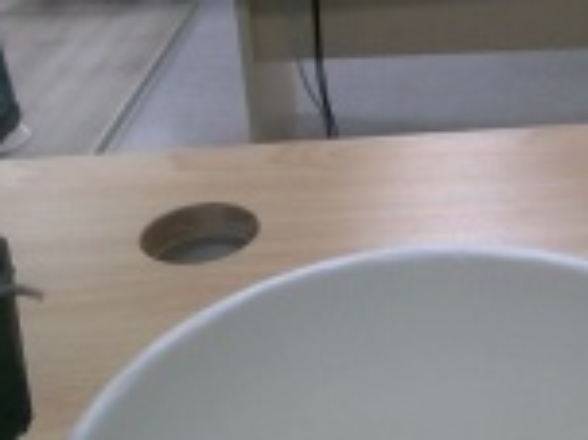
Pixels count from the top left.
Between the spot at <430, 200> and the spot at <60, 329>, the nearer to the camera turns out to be the spot at <60, 329>.
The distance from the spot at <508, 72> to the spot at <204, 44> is 993 millimeters.
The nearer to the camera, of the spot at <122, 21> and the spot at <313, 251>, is the spot at <313, 251>.
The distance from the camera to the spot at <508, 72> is 2275 millimeters.
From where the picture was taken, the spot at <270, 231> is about 354 millimeters away.
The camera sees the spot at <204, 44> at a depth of 2733 millimeters.
